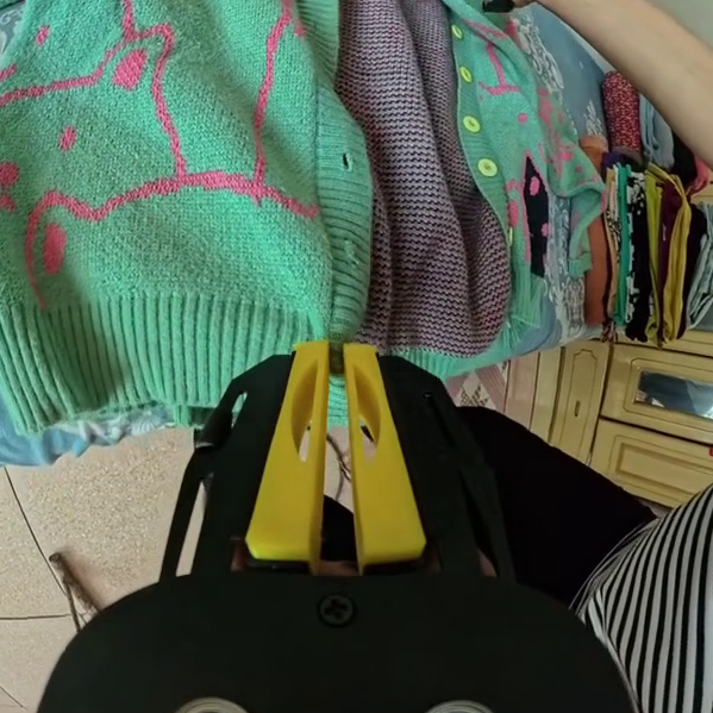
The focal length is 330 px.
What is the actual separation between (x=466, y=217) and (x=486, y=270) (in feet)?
0.202

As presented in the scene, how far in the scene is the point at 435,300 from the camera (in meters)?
0.311

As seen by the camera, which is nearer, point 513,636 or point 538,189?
point 513,636

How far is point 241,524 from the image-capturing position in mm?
64

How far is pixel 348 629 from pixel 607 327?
2.985 ft

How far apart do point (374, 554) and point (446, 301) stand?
10.98 inches

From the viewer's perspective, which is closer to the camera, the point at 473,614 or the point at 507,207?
the point at 473,614

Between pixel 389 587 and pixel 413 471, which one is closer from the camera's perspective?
pixel 389 587

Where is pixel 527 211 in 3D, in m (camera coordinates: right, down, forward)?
(0.212, -0.177, 0.360)

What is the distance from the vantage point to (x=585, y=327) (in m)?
0.735

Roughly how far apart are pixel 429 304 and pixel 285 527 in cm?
27.5

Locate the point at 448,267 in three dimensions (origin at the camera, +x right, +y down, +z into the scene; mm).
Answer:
(87, -84, 302)

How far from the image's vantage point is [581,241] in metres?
0.578

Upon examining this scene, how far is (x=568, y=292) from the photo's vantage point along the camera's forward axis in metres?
0.625

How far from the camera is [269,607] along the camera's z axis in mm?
46

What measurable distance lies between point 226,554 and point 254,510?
0.012 metres

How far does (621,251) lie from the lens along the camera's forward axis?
2.022 feet

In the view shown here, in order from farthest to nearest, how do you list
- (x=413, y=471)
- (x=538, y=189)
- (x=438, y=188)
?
(x=538, y=189)
(x=438, y=188)
(x=413, y=471)

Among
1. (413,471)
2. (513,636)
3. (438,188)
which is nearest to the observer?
(513,636)

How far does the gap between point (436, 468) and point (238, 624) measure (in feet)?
0.181

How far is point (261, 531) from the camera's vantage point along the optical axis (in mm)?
63

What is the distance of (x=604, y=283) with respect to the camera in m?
0.664

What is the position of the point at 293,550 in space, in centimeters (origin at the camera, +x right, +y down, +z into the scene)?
(-1.3, 4.0, 6.1)
